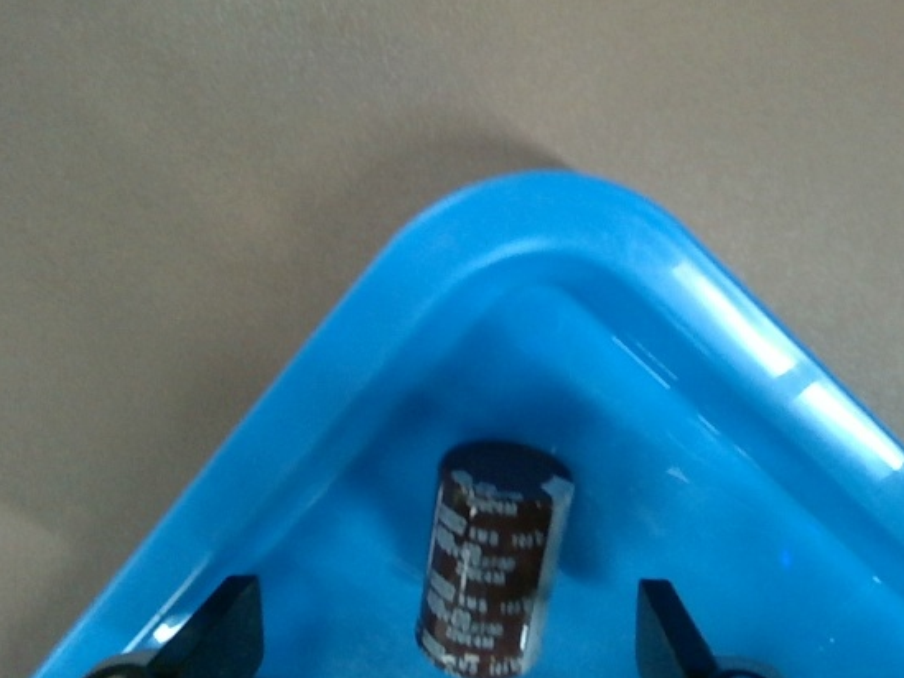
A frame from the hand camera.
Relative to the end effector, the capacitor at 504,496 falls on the right.
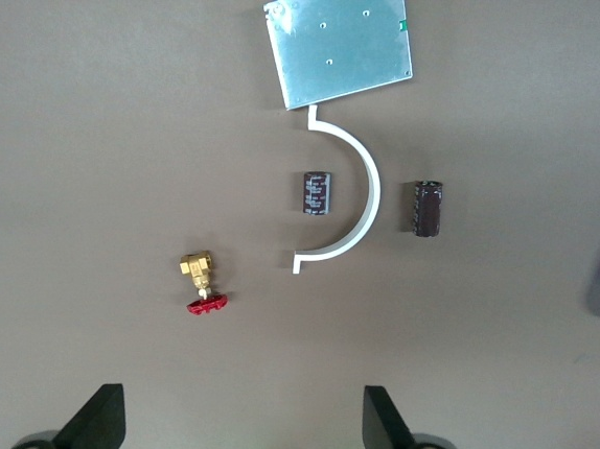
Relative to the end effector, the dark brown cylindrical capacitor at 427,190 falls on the right.
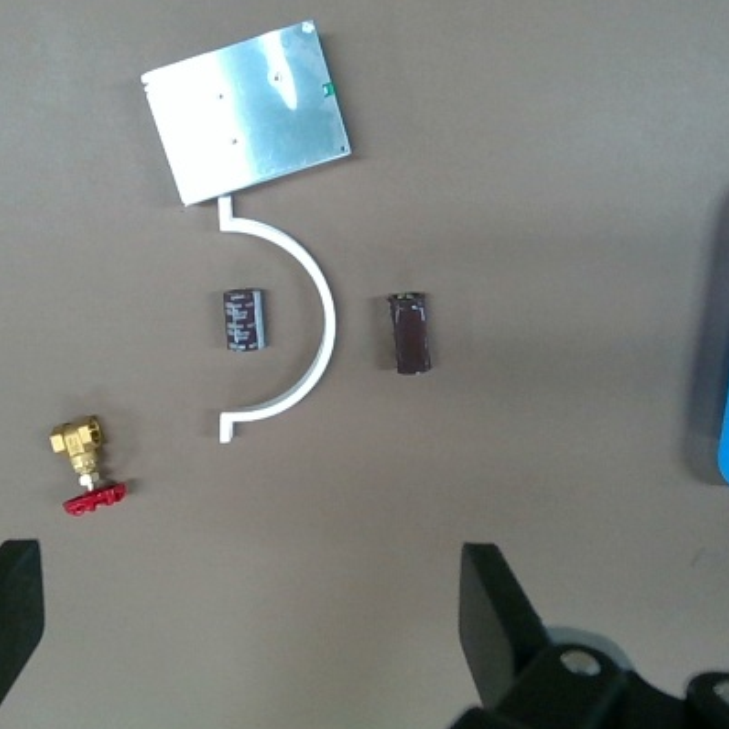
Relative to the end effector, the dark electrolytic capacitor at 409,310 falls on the right.
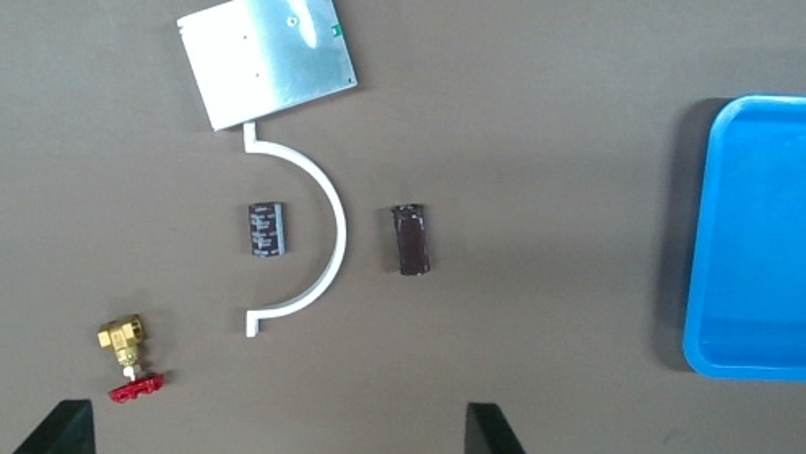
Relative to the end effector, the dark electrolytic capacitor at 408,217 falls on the right.
